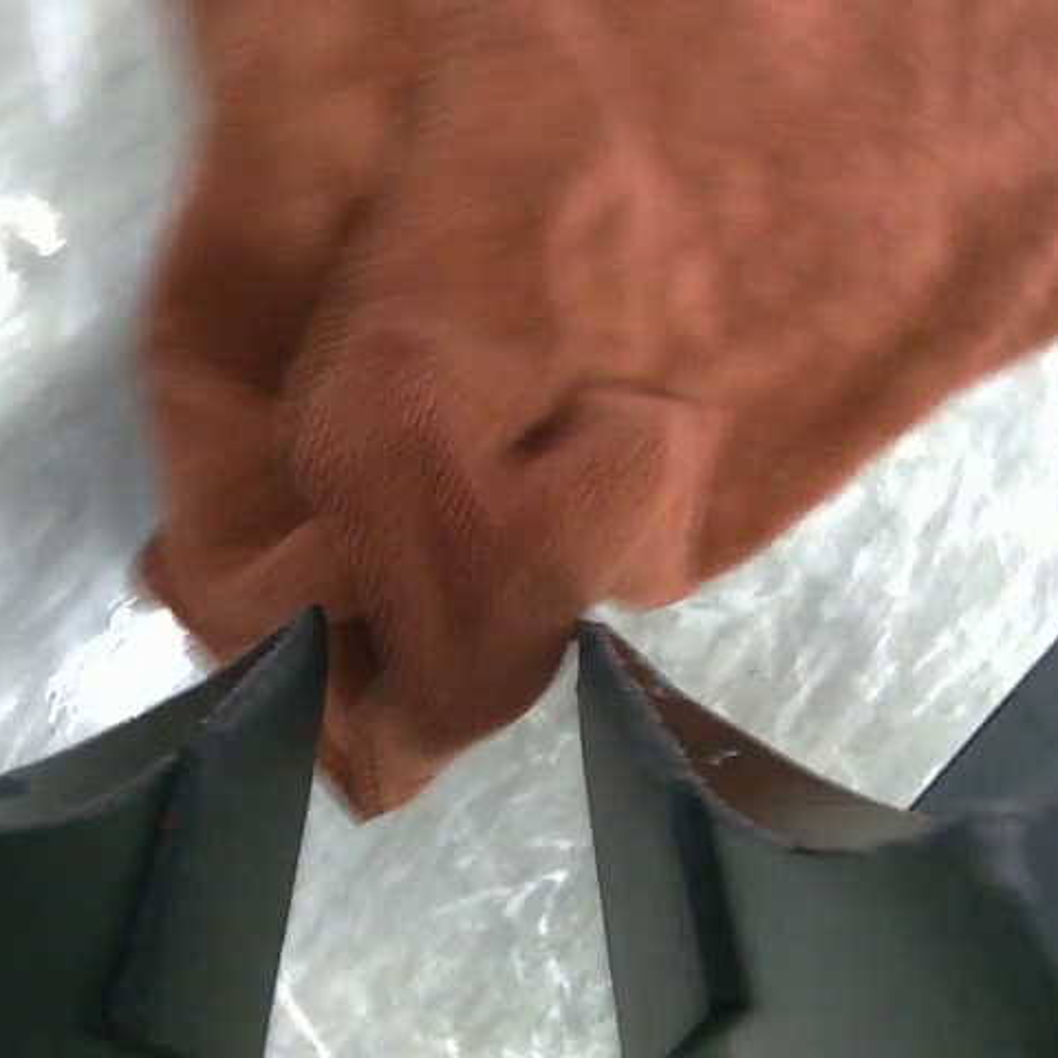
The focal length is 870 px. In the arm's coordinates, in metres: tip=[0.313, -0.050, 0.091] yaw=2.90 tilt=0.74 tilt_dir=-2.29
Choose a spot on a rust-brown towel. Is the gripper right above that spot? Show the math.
Rust-brown towel: pixel (549, 292)
Where the gripper would land: (416, 601)
Error right in the picture ≈ 0.043 m
Error up in the picture ≈ 0.060 m
Picture right, in the arm's axes = (cos(yaw), sin(yaw)) = (cos(2.90), sin(2.90)) = (-0.971, 0.239)
Picture up, in the arm's axes = (-sin(yaw), cos(yaw)) = (-0.239, -0.971)
Move = error right × picture right + error up × picture up = 0.043 × (-0.971, 0.239) + 0.060 × (-0.239, -0.971) = (-0.056, -0.048) m
Goal = tip + move = (0.313, -0.050) + (-0.056, -0.048) = (0.257, -0.098) m
Length of the move = √((-0.056)² + (-0.048)²) = 0.074 m
Lined up (within 0.02 m)? 0.074 ≥ 0.02, so no
